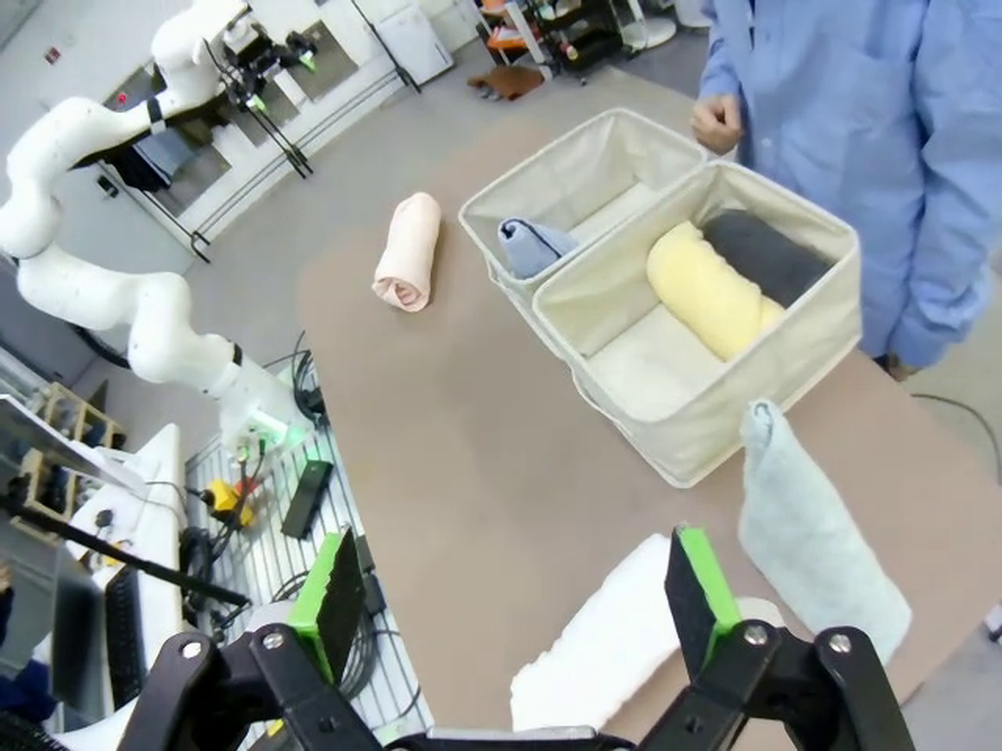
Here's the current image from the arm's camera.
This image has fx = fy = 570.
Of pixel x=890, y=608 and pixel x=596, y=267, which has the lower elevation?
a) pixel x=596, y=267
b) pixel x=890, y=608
b
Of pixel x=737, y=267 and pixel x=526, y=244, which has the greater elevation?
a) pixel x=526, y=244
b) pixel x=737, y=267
a
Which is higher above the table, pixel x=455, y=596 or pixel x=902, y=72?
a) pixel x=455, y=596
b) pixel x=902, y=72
b
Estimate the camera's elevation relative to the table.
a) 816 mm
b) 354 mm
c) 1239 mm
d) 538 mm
d
